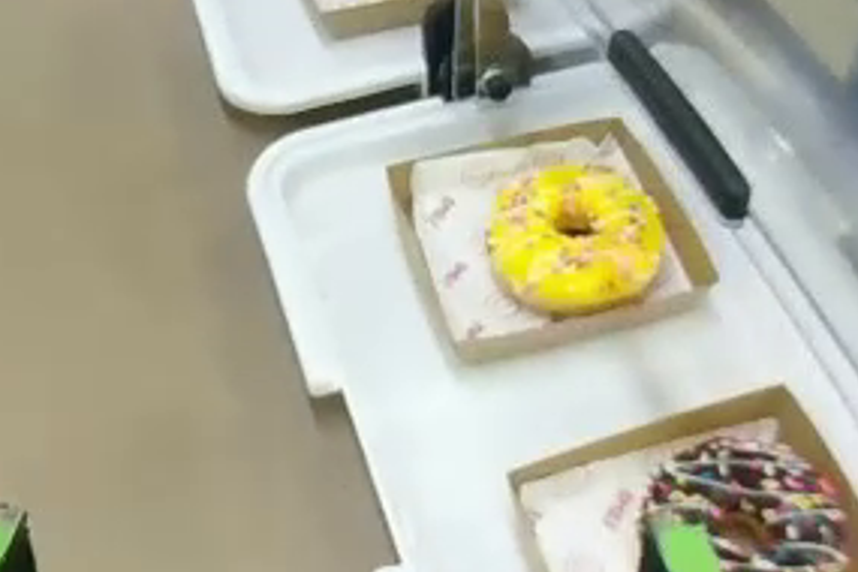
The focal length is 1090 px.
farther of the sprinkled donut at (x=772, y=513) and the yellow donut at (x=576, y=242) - the yellow donut
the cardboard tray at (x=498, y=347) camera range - 53.3 cm
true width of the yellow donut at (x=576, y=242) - 9.1 cm
